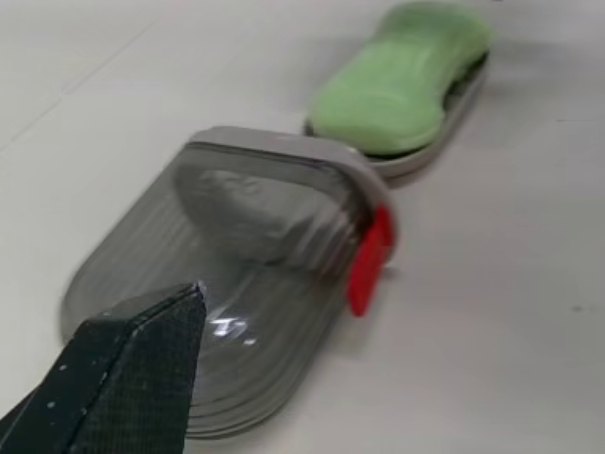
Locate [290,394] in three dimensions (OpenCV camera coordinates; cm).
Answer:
(-0.3, 4.8, 17.3)

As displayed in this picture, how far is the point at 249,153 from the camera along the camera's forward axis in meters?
0.194

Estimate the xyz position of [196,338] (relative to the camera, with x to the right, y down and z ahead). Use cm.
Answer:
(-1.6, 1.7, 9.7)

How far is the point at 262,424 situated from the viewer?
169 millimetres

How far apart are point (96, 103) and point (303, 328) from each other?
0.207 metres

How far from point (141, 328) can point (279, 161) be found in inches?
4.65

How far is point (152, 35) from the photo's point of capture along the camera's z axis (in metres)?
0.371

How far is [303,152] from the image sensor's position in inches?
7.34

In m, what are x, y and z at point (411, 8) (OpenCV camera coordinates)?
(0.046, -0.091, 0.261)

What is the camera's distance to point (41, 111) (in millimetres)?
336

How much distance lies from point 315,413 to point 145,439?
0.106 metres

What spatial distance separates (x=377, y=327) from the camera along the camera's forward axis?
7.58 inches

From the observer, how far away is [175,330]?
0.289ft

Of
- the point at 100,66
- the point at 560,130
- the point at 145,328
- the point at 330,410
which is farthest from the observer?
the point at 100,66

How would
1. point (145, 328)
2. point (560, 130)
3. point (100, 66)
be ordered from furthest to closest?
point (100, 66) > point (560, 130) > point (145, 328)

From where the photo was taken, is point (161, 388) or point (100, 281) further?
point (100, 281)

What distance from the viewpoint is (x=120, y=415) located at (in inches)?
2.71

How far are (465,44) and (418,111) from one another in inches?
1.78

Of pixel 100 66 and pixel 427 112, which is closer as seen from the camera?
pixel 427 112

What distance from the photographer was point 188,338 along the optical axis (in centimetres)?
9.3

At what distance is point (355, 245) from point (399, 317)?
0.099ft

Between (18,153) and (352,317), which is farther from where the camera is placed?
(18,153)
